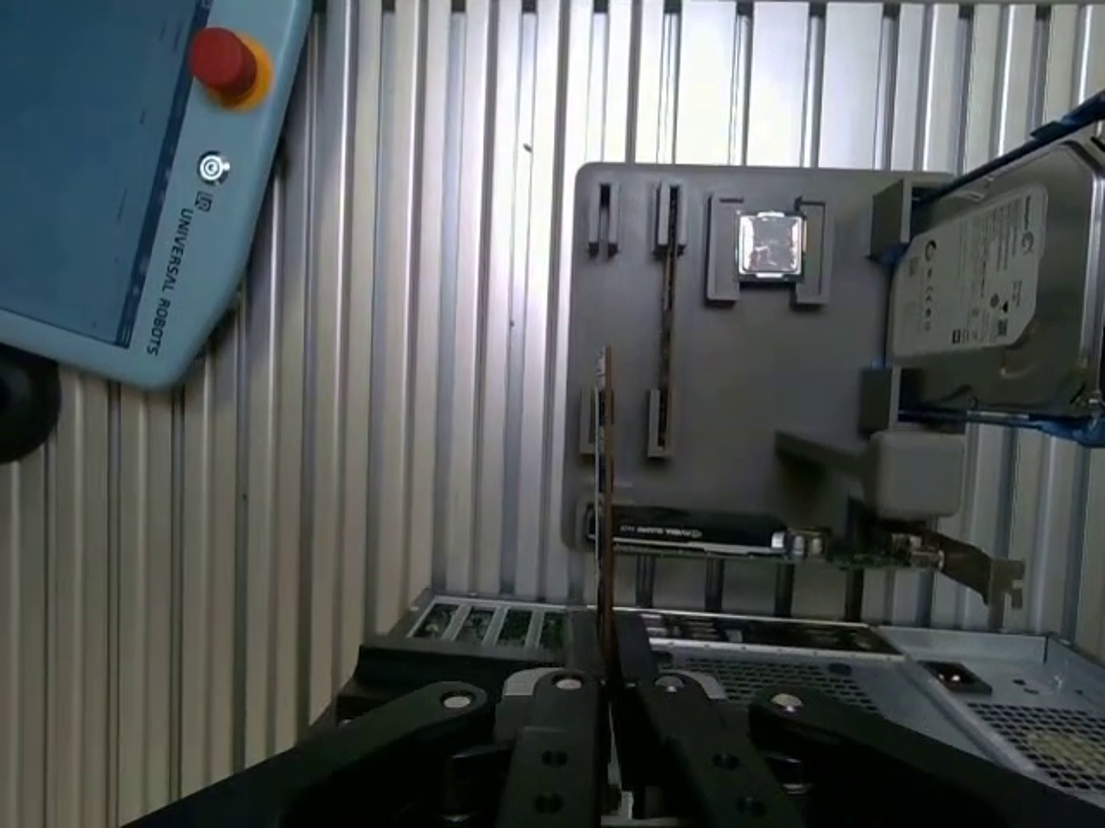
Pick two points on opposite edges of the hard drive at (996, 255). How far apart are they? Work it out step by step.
Actual size ≈ 10.5 cm
Edge pixels: (996, 163), (996, 418)
Apparent size = 418 − 163 = 255 px
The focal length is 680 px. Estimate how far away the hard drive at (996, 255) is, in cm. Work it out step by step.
Distance from the camera = focal length × actual size / apparent size = 680 × 10.5 / 255 = 28.0 cm
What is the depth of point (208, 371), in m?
0.395
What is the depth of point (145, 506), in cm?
40.6
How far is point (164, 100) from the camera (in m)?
0.354
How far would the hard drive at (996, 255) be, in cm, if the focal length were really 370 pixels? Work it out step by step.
Distance from the camera = focal length × actual size / apparent size = 370 × 10.5 / 255 = 15.2 cm
